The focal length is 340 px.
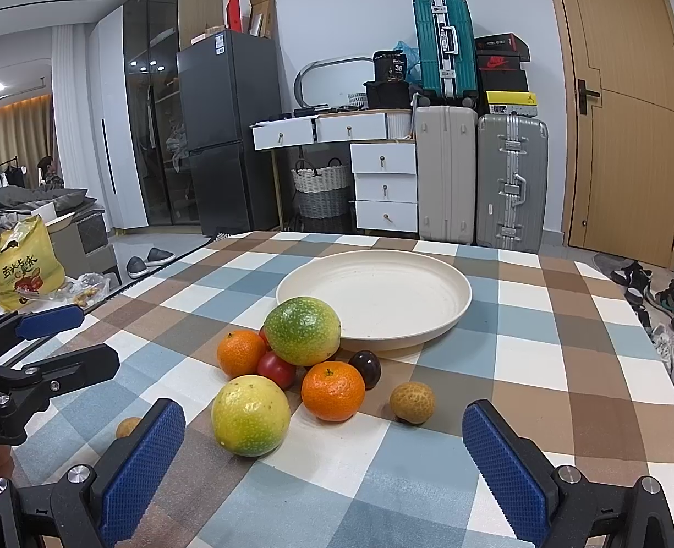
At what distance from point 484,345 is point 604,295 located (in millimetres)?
258

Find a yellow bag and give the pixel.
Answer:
[22,273]

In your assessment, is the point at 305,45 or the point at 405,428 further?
the point at 305,45

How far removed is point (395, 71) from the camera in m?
1.711

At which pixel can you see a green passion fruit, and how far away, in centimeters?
(302,330), 23.9 centimeters

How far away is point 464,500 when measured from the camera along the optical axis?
16.2cm

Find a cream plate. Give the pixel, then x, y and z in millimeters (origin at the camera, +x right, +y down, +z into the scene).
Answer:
(423, 281), at (114, 9, 435)

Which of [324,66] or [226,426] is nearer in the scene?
[226,426]

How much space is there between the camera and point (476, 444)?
0.091m

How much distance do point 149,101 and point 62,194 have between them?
1599mm

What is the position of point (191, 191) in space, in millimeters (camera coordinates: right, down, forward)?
(-1300, -772, 2804)

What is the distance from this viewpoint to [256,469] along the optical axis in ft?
0.646

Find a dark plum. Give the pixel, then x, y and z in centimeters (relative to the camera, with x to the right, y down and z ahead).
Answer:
(366, 367), at (2.4, 7.4, 26.2)

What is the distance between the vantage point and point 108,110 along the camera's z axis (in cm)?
276.2

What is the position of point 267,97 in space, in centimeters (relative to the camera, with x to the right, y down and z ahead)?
(-51.8, -137.3, 231.6)

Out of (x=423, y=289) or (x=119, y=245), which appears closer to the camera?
(x=423, y=289)

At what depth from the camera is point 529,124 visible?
1415mm

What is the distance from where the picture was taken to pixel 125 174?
3.043 m

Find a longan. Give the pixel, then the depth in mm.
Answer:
(411, 402), 218 mm

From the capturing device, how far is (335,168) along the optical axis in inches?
84.10

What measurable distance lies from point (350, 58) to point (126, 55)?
2307 mm

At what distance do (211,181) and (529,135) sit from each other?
2.220 meters
